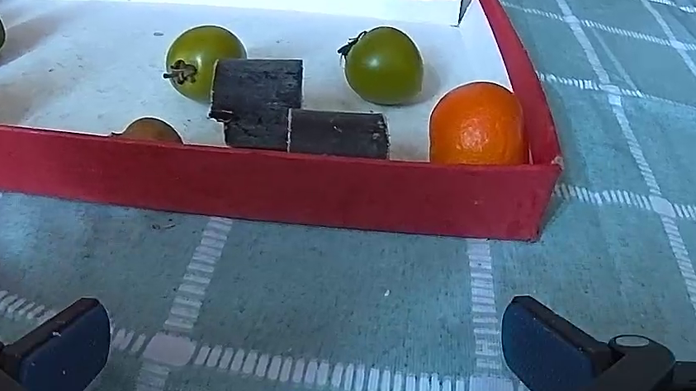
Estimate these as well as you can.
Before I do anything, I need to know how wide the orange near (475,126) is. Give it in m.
Approximately 0.033 m.

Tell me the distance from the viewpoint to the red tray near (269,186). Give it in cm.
Approximately 19.9 cm.

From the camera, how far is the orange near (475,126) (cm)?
Approximately 20.5 cm.

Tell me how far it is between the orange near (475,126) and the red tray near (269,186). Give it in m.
Approximately 0.072 m.

